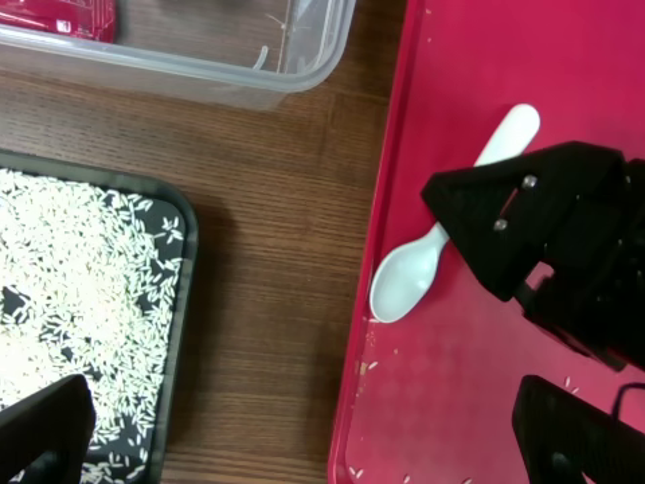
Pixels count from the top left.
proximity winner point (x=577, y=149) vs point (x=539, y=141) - Point (x=577, y=149)
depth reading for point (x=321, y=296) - 26.2 cm
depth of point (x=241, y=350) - 25.5 cm
